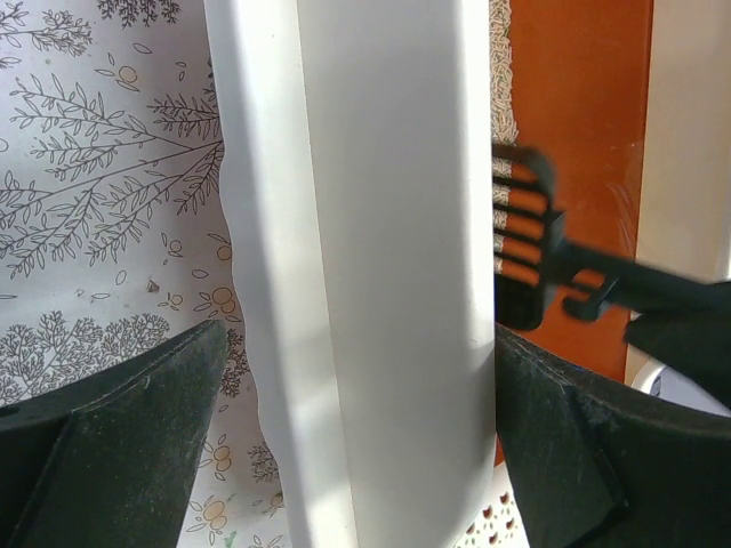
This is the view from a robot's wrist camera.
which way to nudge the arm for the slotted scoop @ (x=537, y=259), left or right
Right for the slotted scoop @ (x=537, y=259).
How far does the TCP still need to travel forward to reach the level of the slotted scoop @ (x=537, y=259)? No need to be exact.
6 cm from the fingertips.
